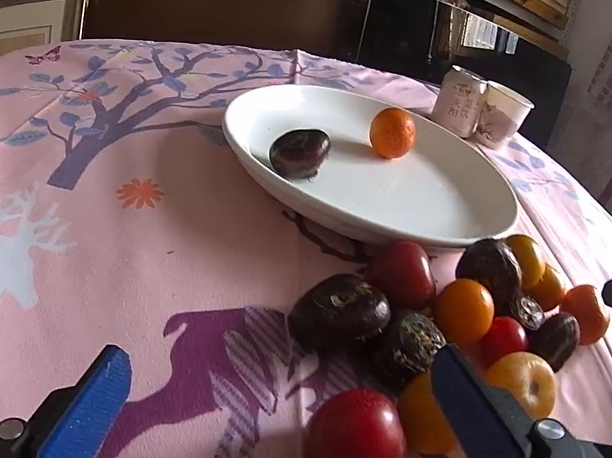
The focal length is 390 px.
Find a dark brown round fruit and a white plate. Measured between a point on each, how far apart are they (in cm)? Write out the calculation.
Dark brown round fruit: at (341, 312), depth ~ 17.0 cm
White plate: at (439, 196), depth ~ 31.6 cm
Gap across the image ~ 13.4 cm
Depth gap = 31.6 - 17.0 = 14.6 cm
Straight-line distance = sqrt(gap across the image**2 + depth gap**2) = sqrt(13.4**2 + 14.6**2) = 19.8 cm
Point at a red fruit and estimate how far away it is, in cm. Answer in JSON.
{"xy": [355, 441], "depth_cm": 11.7}
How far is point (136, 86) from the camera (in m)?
0.39
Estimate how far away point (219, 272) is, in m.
0.21
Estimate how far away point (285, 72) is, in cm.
50.6
